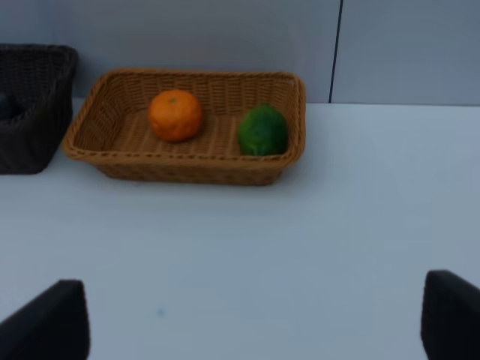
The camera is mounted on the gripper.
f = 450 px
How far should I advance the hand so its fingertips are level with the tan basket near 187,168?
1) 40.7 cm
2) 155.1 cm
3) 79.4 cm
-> 1) 40.7 cm
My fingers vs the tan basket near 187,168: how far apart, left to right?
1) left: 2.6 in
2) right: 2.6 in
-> 1) left: 2.6 in
